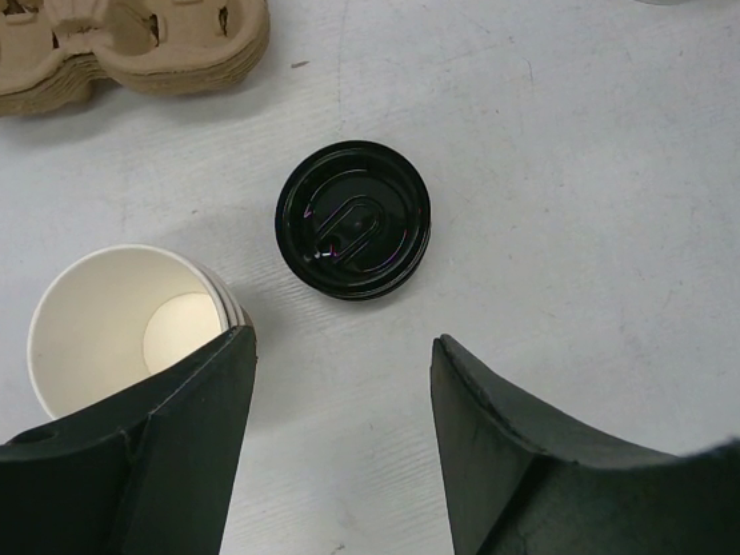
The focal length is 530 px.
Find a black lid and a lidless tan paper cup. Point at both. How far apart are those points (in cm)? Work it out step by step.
Black lid: pixel (354, 206), depth ≈ 30.9 cm
Lidless tan paper cup: pixel (131, 308), depth ≈ 28.1 cm
Gap across the image ≈ 13.3 cm
Depth gap = 30.9 - 28.1 = 2.8 cm
Straight-line distance = √(gap across the image² + depth gap²) = √(13.3² + 2.8²) = 13.6 cm
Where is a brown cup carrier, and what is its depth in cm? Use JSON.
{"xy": [31, 28], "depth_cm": 33.4}
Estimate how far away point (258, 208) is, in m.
0.347
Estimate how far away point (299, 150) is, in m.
0.351
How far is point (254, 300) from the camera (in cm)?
33.9
